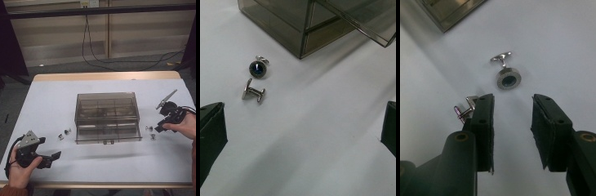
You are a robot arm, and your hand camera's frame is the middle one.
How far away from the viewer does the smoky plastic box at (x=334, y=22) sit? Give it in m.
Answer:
About 0.208 m.
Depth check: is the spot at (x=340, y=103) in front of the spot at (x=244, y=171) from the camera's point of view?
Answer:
No.
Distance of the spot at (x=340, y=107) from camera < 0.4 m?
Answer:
Yes.
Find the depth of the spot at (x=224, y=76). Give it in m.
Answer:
About 0.184 m.
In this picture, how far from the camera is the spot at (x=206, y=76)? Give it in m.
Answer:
About 0.181 m.
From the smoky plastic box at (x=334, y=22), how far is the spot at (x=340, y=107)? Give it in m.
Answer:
About 0.101 m.
